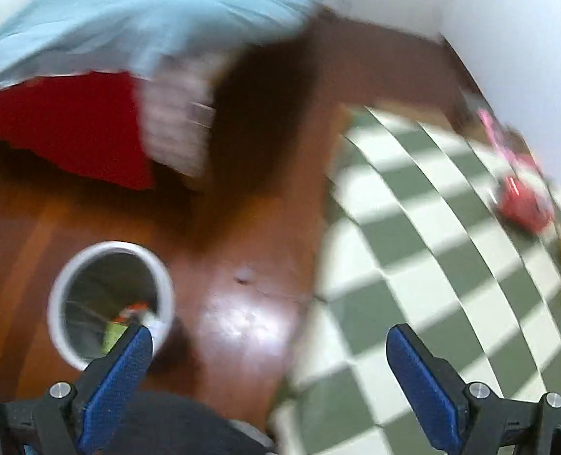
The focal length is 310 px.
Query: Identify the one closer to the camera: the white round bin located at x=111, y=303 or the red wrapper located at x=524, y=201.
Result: The red wrapper
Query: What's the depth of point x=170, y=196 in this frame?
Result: About 93.5 cm
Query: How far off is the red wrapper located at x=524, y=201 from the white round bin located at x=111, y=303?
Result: About 81.8 cm
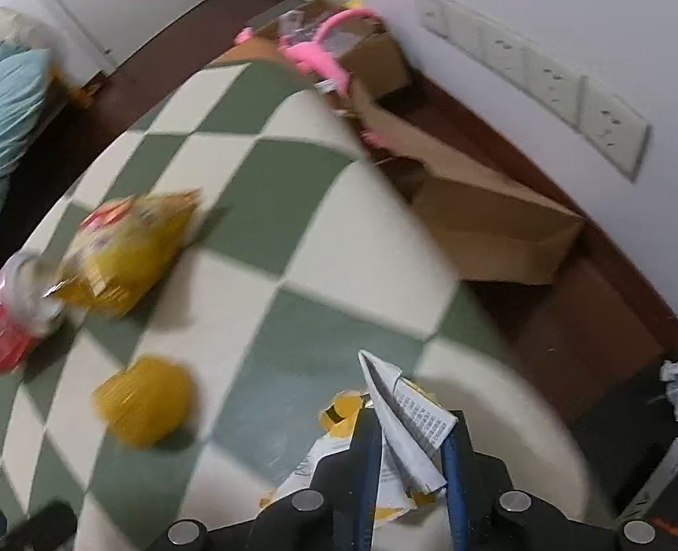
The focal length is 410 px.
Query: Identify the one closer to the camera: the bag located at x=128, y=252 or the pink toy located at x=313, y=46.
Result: The bag
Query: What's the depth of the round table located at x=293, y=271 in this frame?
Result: About 19.2 cm
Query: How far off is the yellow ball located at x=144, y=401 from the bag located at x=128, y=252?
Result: About 7.5 cm
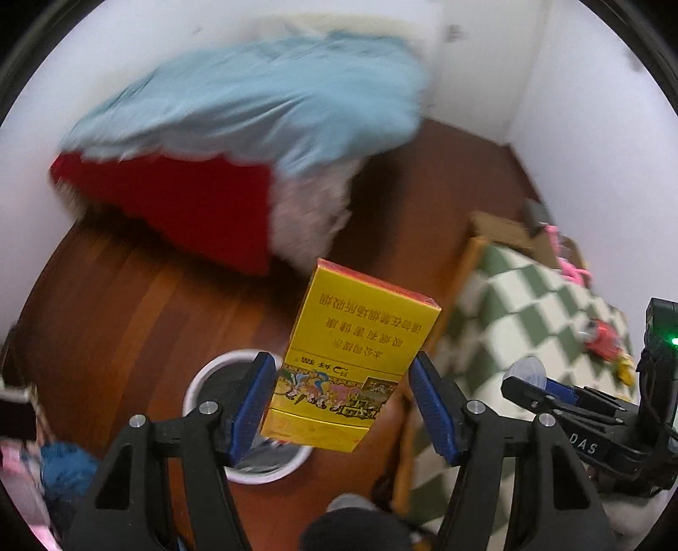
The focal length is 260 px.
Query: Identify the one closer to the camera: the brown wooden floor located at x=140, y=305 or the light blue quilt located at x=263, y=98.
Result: The light blue quilt
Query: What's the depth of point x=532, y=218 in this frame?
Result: About 123.6 cm
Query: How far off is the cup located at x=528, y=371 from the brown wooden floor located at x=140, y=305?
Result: About 108.5 cm
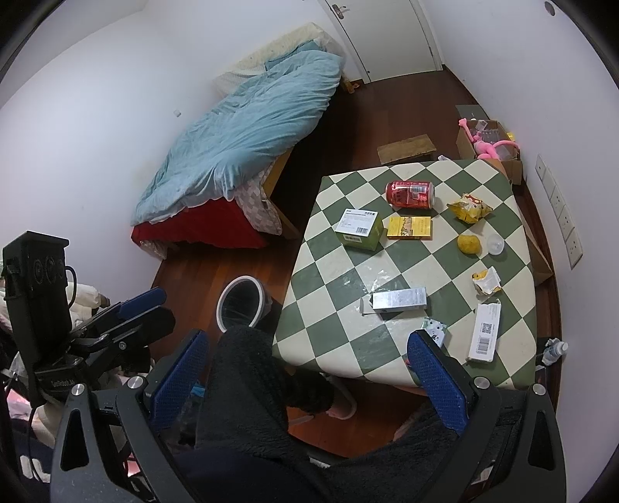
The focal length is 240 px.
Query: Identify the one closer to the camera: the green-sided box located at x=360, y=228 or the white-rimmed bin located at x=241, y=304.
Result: The green-sided box
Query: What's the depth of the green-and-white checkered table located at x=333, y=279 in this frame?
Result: About 55.3 cm
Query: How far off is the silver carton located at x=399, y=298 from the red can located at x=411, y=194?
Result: About 23.8 cm
